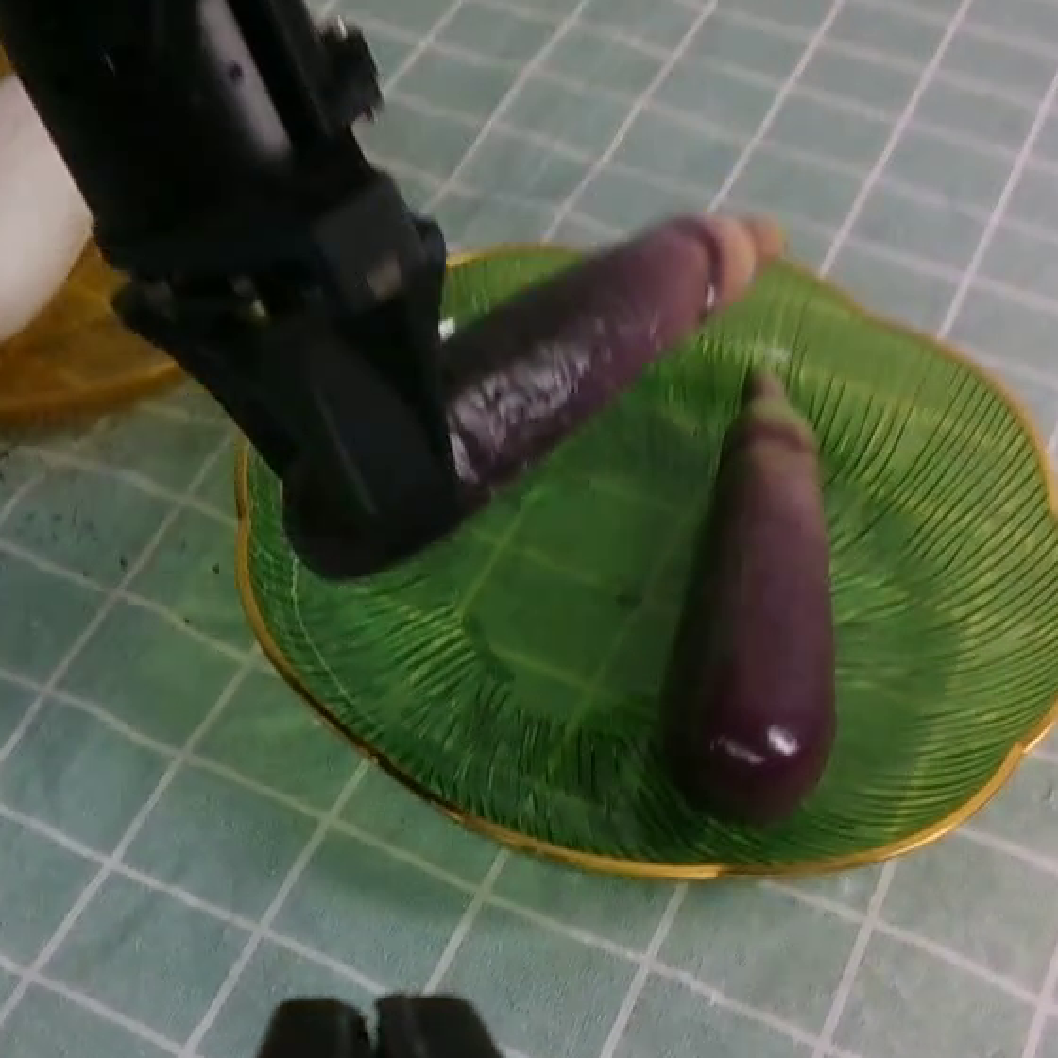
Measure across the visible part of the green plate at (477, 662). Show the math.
Real size ≈ 22.7 cm
Edge pixels: (347, 736), (1053, 481)
Apparent size = sqrt((1053 - 347)^2 + (736 - 481)^2) = 751 px
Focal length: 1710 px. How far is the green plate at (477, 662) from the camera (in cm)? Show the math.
Distance = focal length * real size / apparent size = 1710 * 22.7 / 751 = 51.7 cm
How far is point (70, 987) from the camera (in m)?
0.449
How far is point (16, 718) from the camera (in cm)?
50.2
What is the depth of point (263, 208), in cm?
35.5
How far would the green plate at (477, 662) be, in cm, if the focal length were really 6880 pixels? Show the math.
Distance = focal length * real size / apparent size = 6880 * 22.7 / 751 = 208.0 cm
